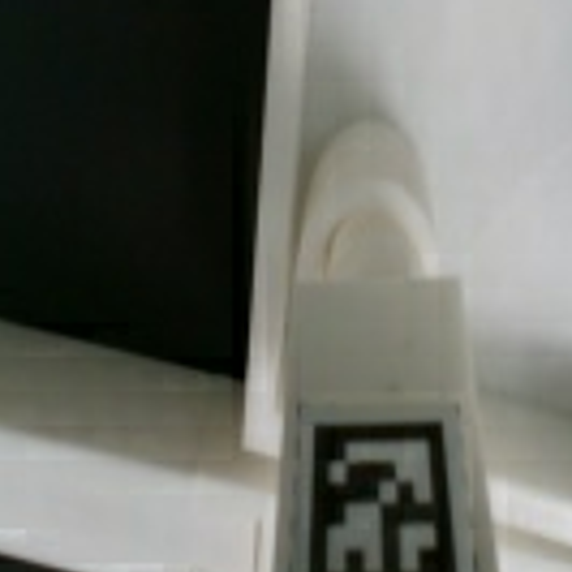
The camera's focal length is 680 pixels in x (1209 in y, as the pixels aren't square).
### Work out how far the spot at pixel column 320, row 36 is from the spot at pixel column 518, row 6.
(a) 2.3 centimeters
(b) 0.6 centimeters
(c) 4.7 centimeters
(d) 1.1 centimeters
(c) 4.7 centimeters

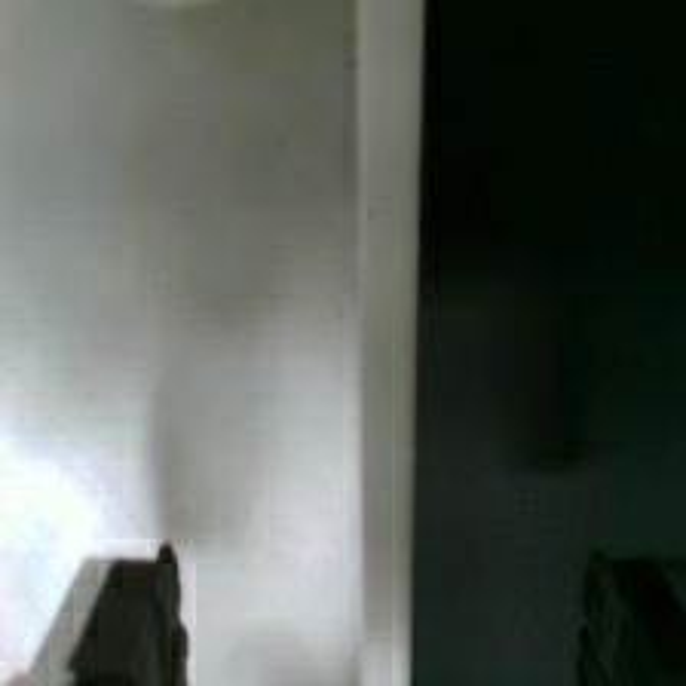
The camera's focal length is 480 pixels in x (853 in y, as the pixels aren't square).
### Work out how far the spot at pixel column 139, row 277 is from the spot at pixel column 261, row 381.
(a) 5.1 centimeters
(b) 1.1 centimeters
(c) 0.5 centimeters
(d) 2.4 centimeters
(d) 2.4 centimeters

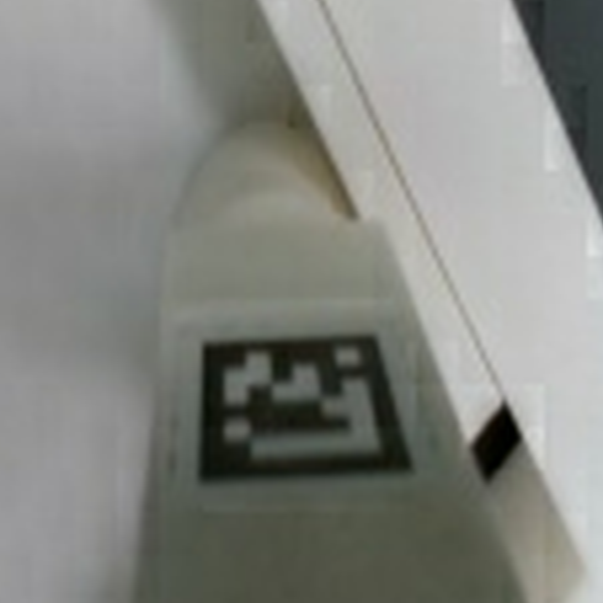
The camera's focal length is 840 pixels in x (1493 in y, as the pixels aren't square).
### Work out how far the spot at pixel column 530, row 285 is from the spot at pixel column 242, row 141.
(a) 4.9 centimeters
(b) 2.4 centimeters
(a) 4.9 centimeters

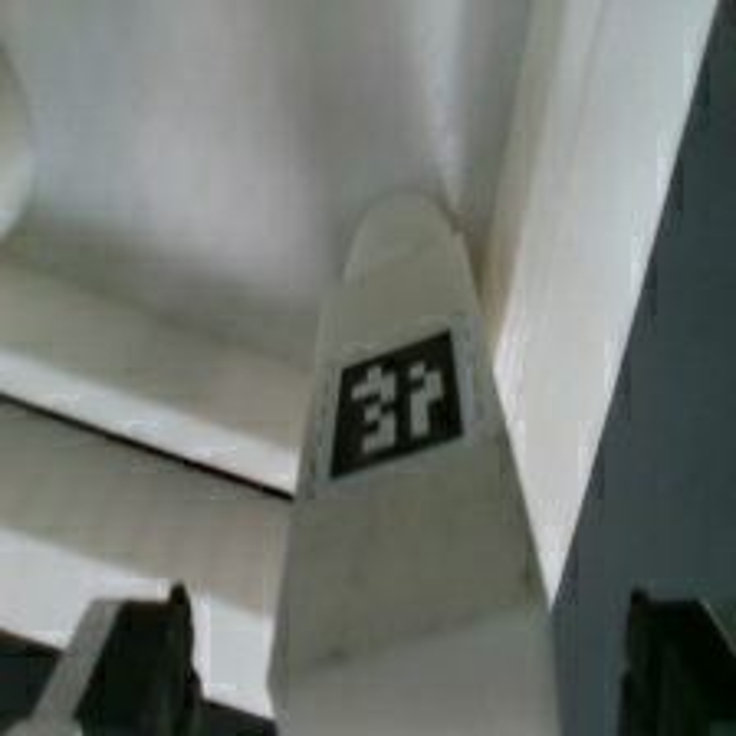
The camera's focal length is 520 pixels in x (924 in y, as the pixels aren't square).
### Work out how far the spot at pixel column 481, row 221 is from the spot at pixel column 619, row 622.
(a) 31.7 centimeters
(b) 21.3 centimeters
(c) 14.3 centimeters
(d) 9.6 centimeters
(d) 9.6 centimeters

